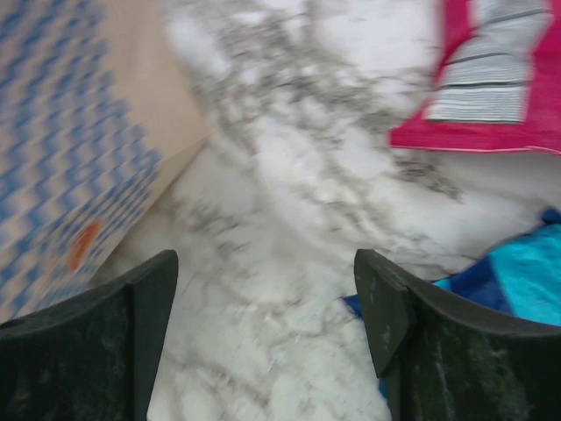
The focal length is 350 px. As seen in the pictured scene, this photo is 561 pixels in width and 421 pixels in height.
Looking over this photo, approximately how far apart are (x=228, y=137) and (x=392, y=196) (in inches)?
7.35

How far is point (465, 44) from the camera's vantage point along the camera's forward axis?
27.9 centimetres

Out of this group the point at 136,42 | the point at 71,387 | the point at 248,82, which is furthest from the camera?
the point at 248,82

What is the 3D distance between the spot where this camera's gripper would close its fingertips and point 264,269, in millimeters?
206

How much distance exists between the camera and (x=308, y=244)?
1.117ft

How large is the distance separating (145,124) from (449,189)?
0.274 meters

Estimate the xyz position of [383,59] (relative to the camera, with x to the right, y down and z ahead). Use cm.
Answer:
(10.1, -15.3, 34.2)

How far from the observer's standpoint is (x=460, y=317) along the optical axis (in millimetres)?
74

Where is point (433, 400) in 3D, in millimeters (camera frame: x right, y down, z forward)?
(35, 43, 79)

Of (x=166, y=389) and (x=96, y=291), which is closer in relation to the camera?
(x=96, y=291)

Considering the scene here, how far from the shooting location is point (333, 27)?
0.363 metres

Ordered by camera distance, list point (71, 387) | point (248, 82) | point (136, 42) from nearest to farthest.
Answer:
point (71, 387), point (136, 42), point (248, 82)

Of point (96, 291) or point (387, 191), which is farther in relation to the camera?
point (387, 191)

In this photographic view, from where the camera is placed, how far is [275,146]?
1.196 feet

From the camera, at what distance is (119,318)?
0.094 meters

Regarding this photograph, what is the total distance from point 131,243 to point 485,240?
1.210 ft

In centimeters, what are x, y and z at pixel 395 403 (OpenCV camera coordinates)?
(3.5, 5.8, 10.4)

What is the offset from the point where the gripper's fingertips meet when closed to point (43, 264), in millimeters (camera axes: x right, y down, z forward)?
(-161, 18, 90)

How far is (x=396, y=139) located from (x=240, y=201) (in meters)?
0.173

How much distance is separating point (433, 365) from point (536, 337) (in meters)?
0.035

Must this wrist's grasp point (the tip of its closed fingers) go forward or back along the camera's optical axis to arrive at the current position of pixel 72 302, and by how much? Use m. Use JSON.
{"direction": "back", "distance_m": 0.057}

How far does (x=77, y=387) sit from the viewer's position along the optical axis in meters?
0.074

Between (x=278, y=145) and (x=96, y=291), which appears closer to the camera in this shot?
(x=96, y=291)

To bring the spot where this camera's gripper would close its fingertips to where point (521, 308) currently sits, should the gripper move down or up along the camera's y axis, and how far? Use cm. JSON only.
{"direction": "down", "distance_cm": 4.9}

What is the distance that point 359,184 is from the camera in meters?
0.333

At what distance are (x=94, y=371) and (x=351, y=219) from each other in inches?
10.84

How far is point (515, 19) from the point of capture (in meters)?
0.266
